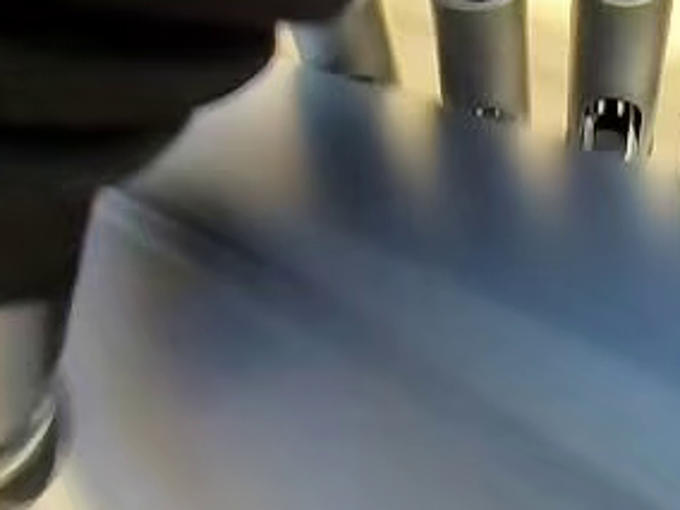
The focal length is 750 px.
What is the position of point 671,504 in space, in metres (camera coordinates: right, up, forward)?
(0.041, -0.031, 0.088)

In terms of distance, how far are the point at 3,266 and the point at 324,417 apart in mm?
61

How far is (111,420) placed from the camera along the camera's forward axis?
0.157m

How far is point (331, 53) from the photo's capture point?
5.77 inches

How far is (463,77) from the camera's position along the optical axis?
0.506 ft

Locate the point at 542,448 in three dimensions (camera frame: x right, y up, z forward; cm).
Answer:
(2.7, -2.6, 9.6)

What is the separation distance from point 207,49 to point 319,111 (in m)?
0.076

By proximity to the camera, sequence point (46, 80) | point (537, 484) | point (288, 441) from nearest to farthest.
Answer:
point (46, 80) < point (537, 484) < point (288, 441)

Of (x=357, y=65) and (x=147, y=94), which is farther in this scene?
(x=357, y=65)

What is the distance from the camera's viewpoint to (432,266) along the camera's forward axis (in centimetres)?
10.7

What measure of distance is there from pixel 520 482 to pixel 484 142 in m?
0.059

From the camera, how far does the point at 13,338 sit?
80 mm

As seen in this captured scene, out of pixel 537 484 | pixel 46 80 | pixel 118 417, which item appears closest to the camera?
pixel 46 80

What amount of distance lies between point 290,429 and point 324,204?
39mm

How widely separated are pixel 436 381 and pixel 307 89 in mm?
67

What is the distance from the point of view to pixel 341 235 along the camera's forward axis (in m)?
0.114

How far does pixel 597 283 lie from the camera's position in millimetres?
100

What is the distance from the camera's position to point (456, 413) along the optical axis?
10.2 centimetres

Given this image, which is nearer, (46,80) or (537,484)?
(46,80)

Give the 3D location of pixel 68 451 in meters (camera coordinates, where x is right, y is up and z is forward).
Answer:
(-0.057, -0.042, 0.169)

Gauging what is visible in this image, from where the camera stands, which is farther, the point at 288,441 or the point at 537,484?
the point at 288,441

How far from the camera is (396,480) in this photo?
114mm

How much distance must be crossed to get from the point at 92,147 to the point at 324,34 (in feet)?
0.272
